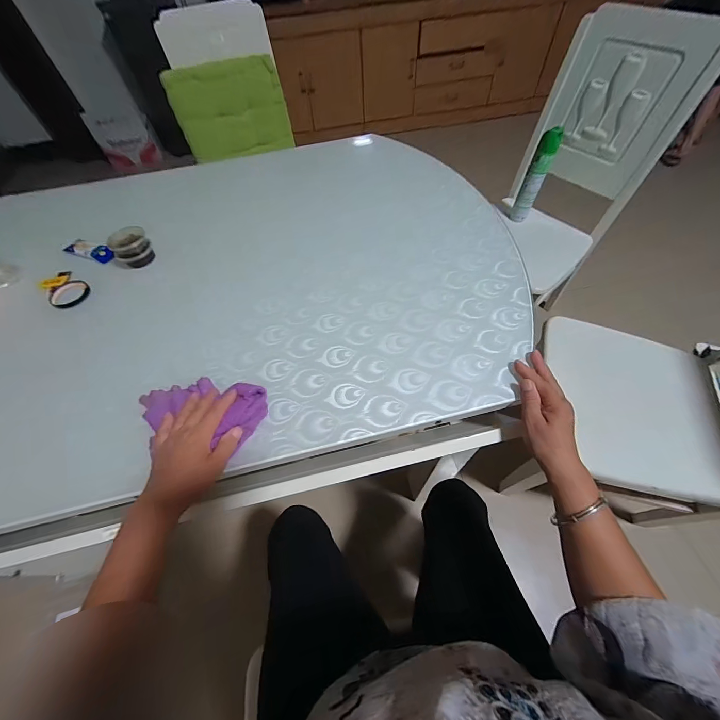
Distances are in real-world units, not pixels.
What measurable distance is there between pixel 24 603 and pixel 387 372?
148.8 centimetres

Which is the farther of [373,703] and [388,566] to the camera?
[388,566]

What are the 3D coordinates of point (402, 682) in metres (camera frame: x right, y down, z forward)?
(0.036, 0.276, 0.267)

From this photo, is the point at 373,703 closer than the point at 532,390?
Yes

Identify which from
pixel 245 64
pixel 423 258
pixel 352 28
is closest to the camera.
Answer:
pixel 423 258

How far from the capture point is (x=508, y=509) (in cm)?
101.2

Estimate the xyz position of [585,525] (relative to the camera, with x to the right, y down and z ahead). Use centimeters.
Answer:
(25.4, 18.7, 35.2)

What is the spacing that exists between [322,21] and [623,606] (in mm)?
2940

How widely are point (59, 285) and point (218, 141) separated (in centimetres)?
97.4

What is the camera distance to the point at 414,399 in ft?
1.417

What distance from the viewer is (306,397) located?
446mm

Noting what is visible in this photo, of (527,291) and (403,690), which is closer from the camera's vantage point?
(403,690)

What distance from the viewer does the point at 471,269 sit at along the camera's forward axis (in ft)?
1.853

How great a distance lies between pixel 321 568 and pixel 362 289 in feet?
2.205

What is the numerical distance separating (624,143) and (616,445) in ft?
2.964

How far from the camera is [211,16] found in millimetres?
1074

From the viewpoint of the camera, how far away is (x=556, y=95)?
1.027 meters

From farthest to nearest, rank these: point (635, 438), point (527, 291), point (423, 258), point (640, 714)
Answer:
1. point (635, 438)
2. point (423, 258)
3. point (527, 291)
4. point (640, 714)

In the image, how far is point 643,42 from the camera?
32.94 inches

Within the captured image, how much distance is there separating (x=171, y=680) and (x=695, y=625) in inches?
23.88

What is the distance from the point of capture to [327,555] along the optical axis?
0.781 m

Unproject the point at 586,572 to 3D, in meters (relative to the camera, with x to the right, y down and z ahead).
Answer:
(0.252, 0.237, 0.348)

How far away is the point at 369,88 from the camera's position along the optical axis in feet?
7.389
